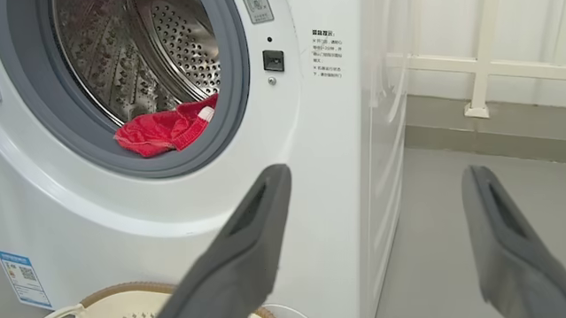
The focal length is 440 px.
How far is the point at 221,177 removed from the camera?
56.8cm

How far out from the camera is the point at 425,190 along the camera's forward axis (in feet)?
3.560

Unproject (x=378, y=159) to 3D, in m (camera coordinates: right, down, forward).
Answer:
(0.126, 0.001, 0.566)

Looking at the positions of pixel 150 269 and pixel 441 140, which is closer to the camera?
pixel 150 269

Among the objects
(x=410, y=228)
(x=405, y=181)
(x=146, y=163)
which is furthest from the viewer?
(x=405, y=181)

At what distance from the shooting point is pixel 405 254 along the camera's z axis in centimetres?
87.5

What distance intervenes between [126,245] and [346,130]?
38.3cm

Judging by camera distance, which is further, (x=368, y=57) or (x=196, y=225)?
(x=196, y=225)

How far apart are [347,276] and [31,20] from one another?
1.717 ft

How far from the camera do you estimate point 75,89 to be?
679mm

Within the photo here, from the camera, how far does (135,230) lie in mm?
644

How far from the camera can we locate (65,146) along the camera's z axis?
63.9cm

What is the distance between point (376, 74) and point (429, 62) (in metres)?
0.937

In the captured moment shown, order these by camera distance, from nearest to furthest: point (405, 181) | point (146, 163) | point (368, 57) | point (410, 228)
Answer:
point (368, 57), point (146, 163), point (410, 228), point (405, 181)

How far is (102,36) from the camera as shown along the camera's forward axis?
86.9cm

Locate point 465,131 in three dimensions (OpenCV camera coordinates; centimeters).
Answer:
(53.9, -8.1, 121.9)

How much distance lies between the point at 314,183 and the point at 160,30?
24.16 inches

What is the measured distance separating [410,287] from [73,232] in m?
0.562

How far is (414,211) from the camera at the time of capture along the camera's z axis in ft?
3.318

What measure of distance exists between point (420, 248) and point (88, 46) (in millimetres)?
746

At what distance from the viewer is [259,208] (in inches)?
3.73

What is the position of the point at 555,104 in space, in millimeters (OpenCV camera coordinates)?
(916, -185, 1324)
